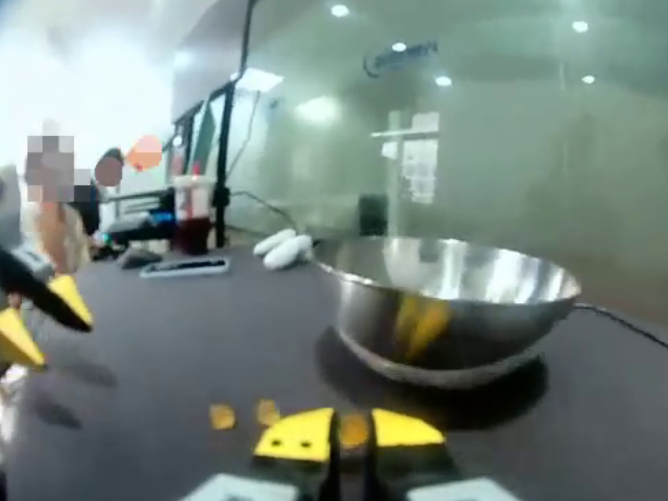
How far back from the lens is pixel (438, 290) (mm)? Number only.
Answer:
259
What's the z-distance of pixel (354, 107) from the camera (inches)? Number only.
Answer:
30.3
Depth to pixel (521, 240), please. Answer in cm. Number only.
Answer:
47.0
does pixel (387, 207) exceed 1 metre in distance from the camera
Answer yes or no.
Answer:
no
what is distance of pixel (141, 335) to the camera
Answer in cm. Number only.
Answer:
23.4
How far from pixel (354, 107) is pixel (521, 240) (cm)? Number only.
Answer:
58.0
